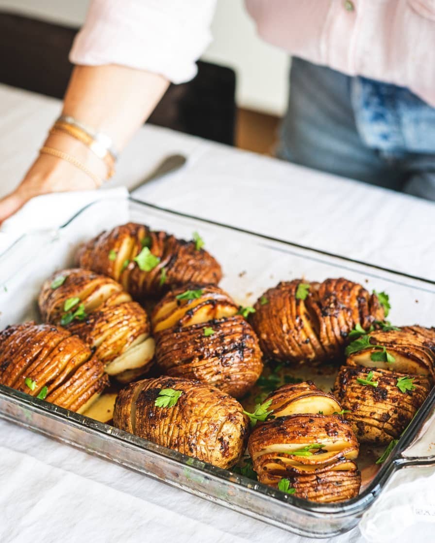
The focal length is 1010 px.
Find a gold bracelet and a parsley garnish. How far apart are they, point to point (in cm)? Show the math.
Gold bracelet: at (86, 142), depth ≈ 72.6 cm
Parsley garnish: at (368, 344), depth ≈ 60.5 cm
Offset across the image ≈ 22.9 cm
Depth offset = 72.6 − 60.5 = 12.1 cm
Distance = √(offset across the image² + depth offset²) = √(22.9² + 12.1²) = 25.9 cm
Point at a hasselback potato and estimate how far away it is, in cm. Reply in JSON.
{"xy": [147, 259], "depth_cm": 67.4}
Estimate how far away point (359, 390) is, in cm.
58.2
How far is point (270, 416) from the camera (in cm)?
56.4
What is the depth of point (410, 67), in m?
0.716
